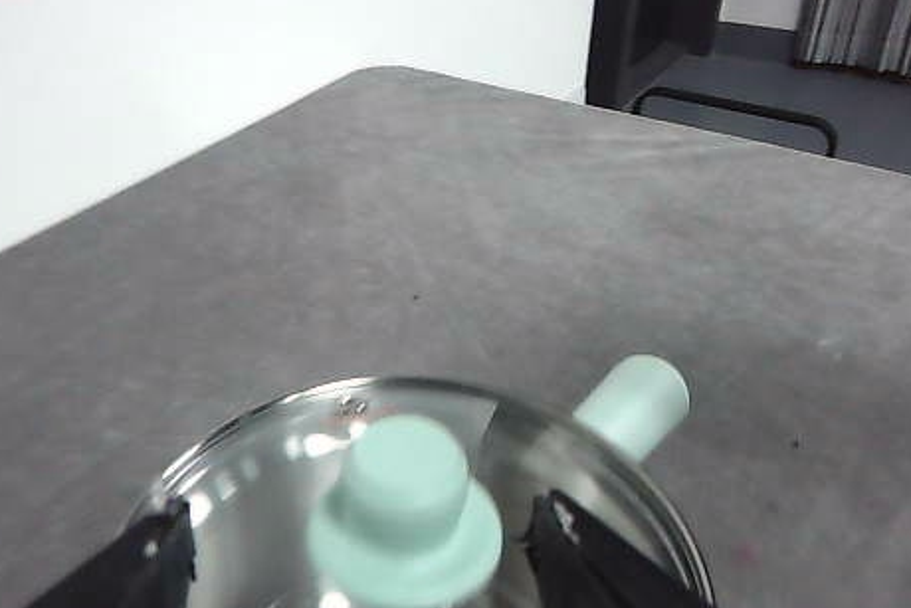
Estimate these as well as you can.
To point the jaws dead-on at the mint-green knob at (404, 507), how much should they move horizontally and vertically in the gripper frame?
right 0.8 centimeters and down 4.8 centimeters
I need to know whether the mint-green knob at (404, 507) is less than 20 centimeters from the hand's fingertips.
yes
